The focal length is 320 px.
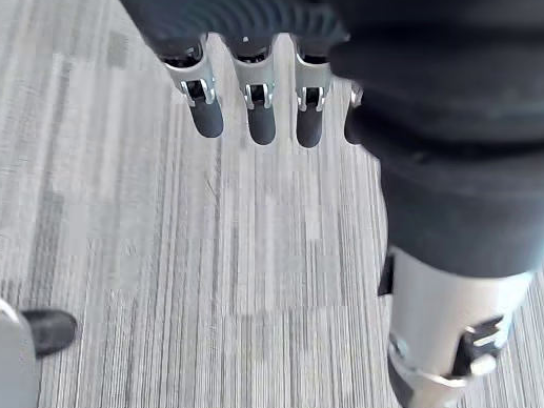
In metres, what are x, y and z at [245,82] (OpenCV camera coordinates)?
(-0.013, -0.063, 0.166)

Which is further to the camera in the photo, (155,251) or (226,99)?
(226,99)

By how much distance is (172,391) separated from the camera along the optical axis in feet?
1.796

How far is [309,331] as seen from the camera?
684mm

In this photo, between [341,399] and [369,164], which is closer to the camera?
[341,399]

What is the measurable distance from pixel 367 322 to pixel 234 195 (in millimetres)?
449

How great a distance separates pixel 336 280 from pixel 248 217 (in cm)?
26.2

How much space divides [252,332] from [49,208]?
398 mm

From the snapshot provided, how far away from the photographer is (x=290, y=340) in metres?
0.660

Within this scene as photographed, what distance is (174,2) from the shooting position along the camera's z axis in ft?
0.239

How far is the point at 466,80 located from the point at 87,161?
1.984 ft

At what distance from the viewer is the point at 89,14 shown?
593mm

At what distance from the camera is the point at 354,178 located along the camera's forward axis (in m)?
0.834

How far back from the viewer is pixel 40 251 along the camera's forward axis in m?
0.499

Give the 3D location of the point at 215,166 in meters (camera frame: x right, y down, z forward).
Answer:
(-0.111, -0.075, 0.646)

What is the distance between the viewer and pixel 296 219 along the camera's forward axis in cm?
71.7

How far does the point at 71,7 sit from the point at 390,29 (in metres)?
0.722

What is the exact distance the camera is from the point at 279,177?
715mm

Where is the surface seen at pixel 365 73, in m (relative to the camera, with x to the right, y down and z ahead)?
(0.015, -0.020, 0.048)

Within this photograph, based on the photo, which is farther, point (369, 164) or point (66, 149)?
point (369, 164)

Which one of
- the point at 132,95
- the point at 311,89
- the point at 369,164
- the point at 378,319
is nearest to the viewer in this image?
the point at 311,89

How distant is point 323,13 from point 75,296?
0.567m

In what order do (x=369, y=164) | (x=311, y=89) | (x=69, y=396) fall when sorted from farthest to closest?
(x=369, y=164) → (x=69, y=396) → (x=311, y=89)
